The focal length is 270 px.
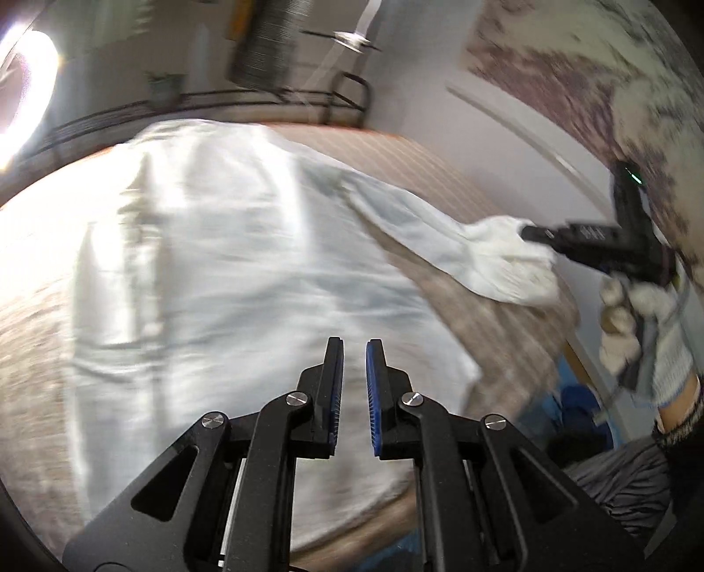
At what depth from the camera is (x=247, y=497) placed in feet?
0.135

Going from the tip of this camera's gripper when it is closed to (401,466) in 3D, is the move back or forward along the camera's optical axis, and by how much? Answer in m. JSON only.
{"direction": "forward", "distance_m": 0.035}

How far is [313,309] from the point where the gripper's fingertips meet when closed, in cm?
11.1

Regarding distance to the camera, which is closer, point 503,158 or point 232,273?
point 232,273

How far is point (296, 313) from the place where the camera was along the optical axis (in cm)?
22.8

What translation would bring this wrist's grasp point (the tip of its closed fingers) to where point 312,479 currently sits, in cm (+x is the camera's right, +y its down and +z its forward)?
(-2.7, 9.9, 1.4)

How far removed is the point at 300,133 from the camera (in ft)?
1.564

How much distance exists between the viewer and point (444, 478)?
0.048 meters

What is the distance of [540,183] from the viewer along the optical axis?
0.837 metres

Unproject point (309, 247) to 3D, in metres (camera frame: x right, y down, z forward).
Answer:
(-0.044, -0.033, 0.279)

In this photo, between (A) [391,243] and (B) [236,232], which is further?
(A) [391,243]

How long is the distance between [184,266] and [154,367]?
10.0 centimetres

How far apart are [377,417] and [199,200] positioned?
0.306m

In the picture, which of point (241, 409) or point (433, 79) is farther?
point (433, 79)

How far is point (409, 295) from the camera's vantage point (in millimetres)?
272

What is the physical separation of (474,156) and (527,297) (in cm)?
97.6

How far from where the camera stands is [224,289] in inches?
8.64

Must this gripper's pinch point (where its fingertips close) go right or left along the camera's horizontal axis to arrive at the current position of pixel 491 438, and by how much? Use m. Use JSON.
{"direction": "right", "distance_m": 0.039}

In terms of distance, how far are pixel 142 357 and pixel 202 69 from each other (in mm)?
1286

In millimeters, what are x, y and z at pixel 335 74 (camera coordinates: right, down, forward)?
(-91, -1146, 1198)

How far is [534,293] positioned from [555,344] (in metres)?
0.108

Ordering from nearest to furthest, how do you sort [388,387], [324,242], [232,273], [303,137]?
[388,387], [232,273], [324,242], [303,137]

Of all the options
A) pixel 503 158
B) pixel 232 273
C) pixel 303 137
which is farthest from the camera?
pixel 503 158

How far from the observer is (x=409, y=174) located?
0.498 meters

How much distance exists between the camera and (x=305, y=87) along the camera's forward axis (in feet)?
3.910

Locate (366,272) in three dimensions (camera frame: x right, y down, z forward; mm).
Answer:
(14, -7, 271)

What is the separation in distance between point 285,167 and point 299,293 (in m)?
0.211
